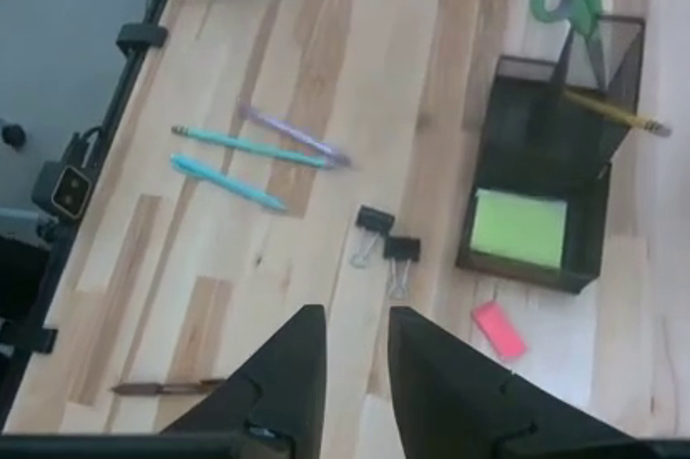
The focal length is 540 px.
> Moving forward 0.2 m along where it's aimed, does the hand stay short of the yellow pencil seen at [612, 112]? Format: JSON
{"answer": true}
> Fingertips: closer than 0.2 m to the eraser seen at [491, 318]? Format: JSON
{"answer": false}
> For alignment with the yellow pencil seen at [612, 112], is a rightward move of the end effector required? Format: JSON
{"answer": true}
